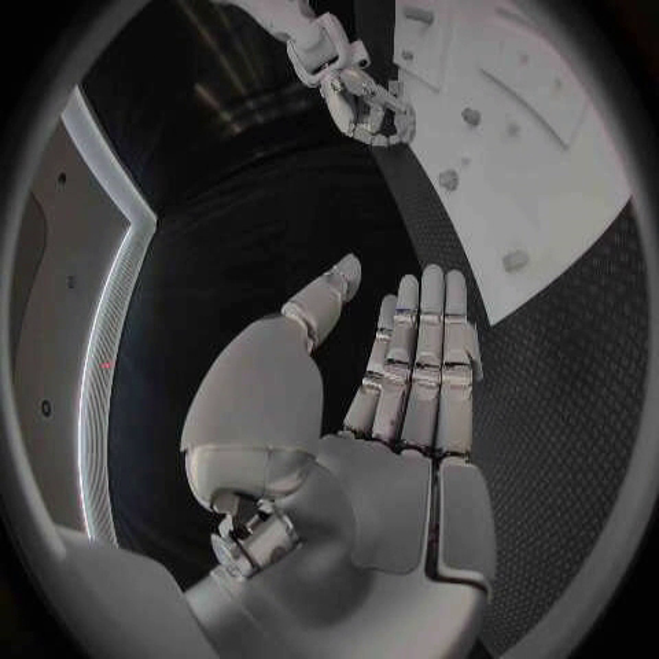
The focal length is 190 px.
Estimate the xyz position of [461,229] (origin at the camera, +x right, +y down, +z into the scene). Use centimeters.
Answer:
(16.9, -10.6, 19.9)

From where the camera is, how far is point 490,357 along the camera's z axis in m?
0.19

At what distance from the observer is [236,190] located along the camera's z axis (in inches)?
44.36

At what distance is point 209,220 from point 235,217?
261mm

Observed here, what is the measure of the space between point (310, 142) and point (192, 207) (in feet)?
3.48

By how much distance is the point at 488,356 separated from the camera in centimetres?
19.2

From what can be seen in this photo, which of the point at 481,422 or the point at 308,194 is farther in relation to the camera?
the point at 308,194

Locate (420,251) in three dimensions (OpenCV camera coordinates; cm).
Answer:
(17.9, -12.8, 34.6)

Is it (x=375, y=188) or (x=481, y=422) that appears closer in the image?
(x=481, y=422)

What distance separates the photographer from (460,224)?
0.20m

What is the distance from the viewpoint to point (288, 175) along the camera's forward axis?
1.09 m

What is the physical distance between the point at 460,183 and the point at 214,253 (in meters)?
1.15

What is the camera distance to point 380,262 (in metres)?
0.73

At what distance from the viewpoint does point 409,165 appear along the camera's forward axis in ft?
0.98

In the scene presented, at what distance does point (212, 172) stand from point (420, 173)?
1.71 metres

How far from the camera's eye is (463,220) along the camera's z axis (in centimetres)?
19.1

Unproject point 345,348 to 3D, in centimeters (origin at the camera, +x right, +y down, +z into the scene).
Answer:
(4.2, 5.0, 65.2)

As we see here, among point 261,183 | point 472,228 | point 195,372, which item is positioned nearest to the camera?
point 472,228

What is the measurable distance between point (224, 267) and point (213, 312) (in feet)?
0.72

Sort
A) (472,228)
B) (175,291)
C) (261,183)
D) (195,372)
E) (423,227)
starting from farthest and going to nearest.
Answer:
(261,183), (175,291), (195,372), (423,227), (472,228)

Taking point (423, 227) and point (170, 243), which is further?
point (170, 243)

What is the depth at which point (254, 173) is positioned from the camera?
46.15 inches

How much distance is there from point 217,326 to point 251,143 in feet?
3.90
